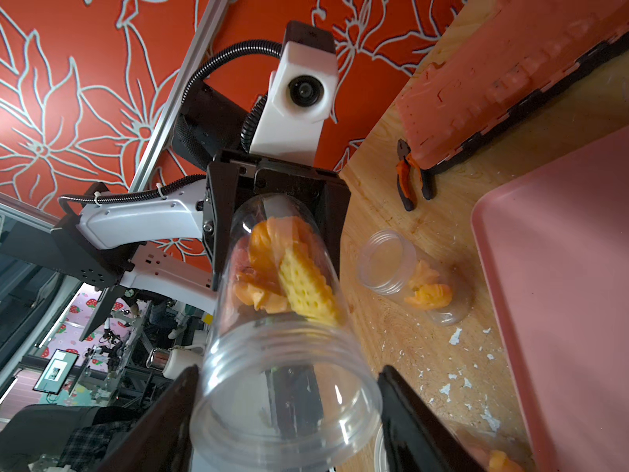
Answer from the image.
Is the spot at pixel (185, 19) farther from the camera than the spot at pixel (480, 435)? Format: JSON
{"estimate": true}

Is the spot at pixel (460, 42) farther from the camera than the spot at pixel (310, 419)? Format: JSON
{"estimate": true}

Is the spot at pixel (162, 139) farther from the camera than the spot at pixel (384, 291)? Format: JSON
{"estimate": true}

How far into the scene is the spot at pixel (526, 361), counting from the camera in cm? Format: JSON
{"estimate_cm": 26.5}

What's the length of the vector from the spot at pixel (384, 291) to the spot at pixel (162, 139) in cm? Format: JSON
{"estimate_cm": 60.6}

